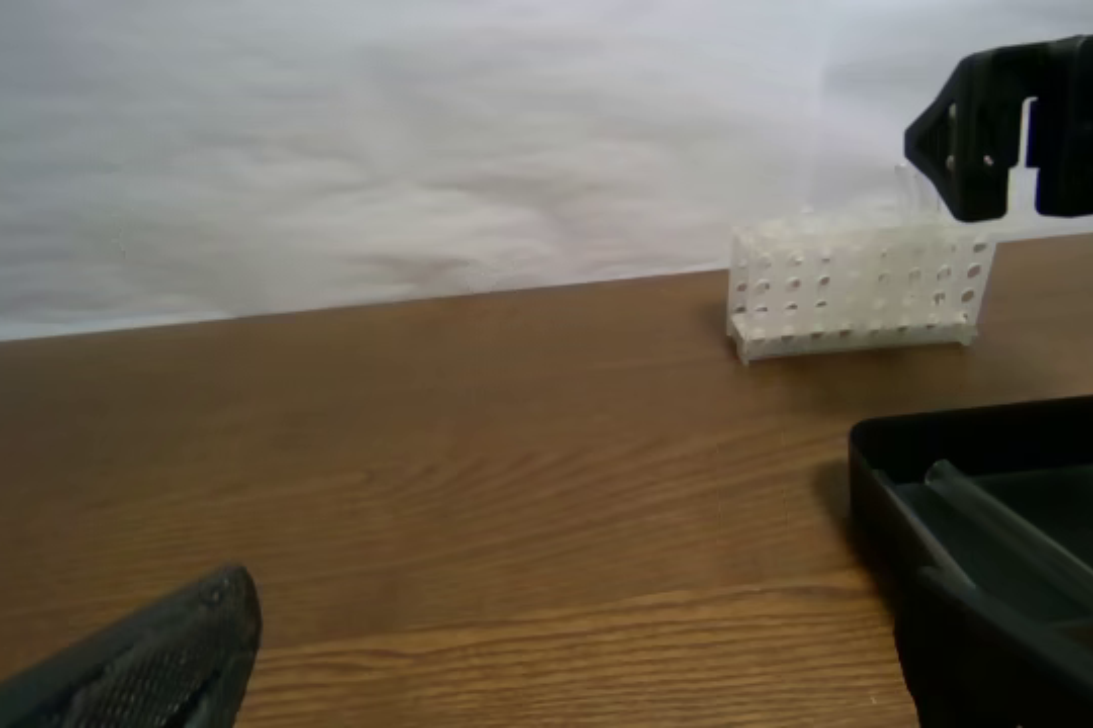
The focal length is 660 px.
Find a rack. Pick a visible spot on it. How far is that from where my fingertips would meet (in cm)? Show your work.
Where the fingertips would meet: pixel (573, 608), depth ≈ 9.6 cm
Rack: pixel (861, 294), depth ≈ 46.6 cm
Forward = object depth - fingertip depth = 46.6 - 9.6 = 37.0 cm
Right of the fingertips ≈ 20.6 cm
Down from the fingertips ≈ -8.7 cm
Straight-line distance = √(forward² + right² + down²) = √(37.0² + 20.6² + (-8.7)²) = 43.2 cm
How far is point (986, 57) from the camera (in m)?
0.257
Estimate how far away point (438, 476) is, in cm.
40.0
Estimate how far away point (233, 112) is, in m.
0.537
